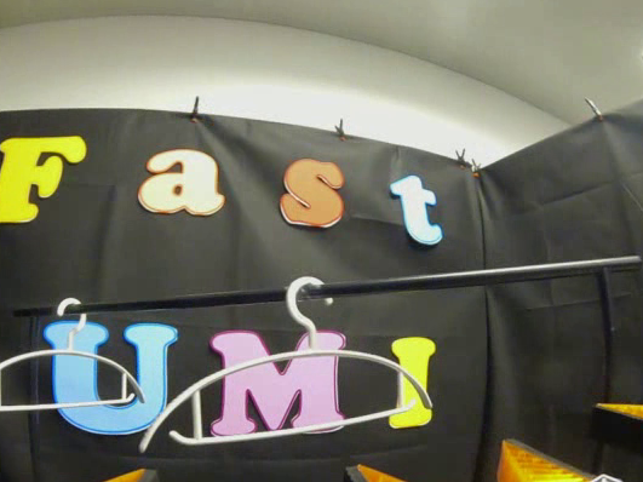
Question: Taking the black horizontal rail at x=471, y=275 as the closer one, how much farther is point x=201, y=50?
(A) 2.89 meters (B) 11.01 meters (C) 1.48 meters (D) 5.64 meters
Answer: C

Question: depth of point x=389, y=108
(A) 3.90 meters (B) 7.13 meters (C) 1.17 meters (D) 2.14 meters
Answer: D

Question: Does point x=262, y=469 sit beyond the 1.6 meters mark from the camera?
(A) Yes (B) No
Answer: B

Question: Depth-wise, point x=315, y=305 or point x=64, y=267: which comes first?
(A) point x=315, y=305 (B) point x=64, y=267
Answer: B

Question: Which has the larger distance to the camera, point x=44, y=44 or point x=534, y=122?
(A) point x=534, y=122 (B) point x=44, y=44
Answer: A

